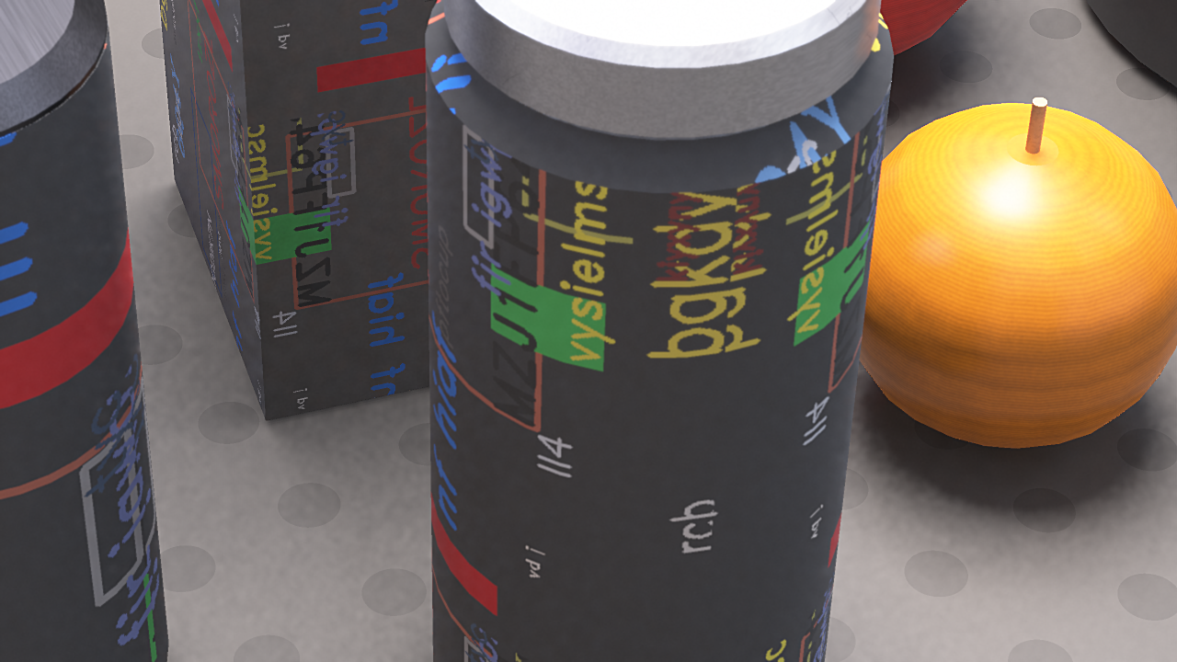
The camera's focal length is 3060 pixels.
Operator: How far is pixel (x=636, y=653) from where the picture was taken?
Robot: 0.448 metres
Operator: distance camera pixel (x=634, y=424)
Robot: 0.417 metres
Operator: Pixel (x=631, y=513) is how far from the camera?
Robot: 0.429 metres
Operator: Depth to pixel (x=885, y=8), please.
Robot: 0.590 metres
Operator: Which one is farther, camera-wise: pixel (x=1005, y=450) or pixel (x=554, y=318)?
Robot: pixel (x=1005, y=450)
Operator: What is the distance between the camera and pixel (x=265, y=167)?
Robot: 0.508 metres
